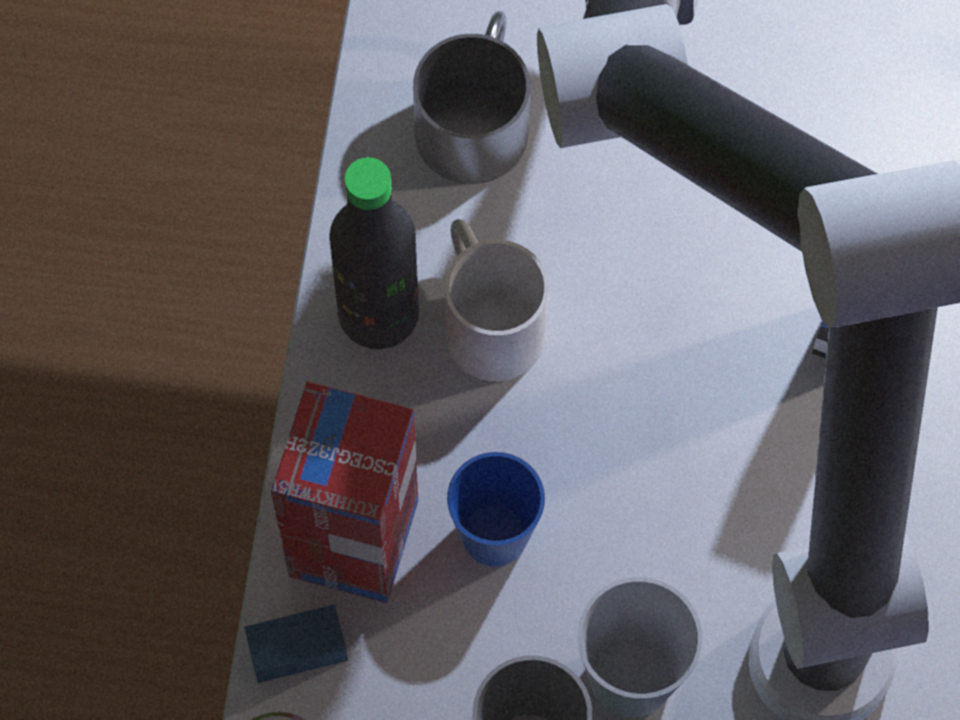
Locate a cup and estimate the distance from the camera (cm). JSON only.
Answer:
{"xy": [495, 506], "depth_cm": 196.2}

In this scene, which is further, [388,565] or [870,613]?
[388,565]

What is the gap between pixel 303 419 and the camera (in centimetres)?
178.6

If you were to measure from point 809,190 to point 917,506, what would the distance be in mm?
559

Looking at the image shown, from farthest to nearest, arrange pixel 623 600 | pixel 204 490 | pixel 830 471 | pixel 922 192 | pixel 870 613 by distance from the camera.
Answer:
pixel 204 490 > pixel 623 600 > pixel 870 613 > pixel 830 471 > pixel 922 192

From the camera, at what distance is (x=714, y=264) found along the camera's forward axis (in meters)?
2.04

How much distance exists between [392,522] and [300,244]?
121.2 cm

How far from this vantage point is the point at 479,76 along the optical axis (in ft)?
6.81

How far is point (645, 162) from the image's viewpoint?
81.33 inches

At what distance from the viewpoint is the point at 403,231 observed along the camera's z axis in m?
1.87

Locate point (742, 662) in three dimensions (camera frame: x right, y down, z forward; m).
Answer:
(0.184, 0.212, 1.925)

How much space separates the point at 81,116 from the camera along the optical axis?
307.3 cm

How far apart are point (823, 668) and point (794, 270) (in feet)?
1.11

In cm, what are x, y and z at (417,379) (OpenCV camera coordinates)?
(-4.6, 1.4, 200.1)

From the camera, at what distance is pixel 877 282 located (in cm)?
144.2

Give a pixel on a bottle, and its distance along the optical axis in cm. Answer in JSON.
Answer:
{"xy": [374, 260], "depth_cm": 187.0}

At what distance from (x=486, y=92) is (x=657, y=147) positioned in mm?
468

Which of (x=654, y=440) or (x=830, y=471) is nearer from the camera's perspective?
(x=830, y=471)

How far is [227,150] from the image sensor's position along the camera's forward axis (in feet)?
10.04
